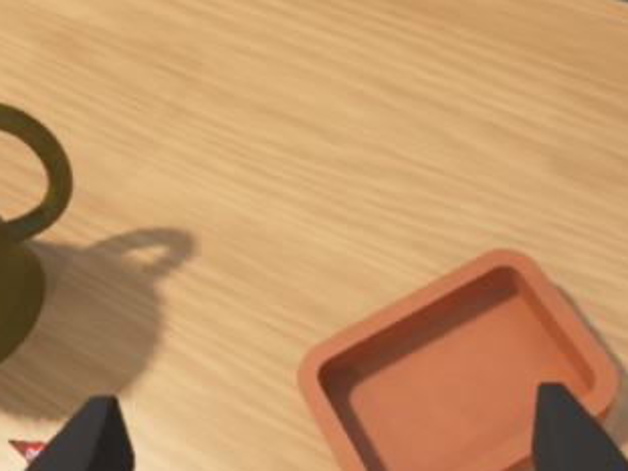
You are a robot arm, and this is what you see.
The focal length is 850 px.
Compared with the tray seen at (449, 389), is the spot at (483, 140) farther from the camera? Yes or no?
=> yes
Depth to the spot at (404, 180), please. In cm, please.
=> roughly 37.3cm
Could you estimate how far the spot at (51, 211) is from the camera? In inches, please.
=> roughly 14.1in
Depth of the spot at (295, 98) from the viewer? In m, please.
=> roughly 0.408m
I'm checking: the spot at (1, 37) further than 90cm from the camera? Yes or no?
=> no
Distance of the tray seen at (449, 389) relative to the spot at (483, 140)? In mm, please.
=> roughly 119mm
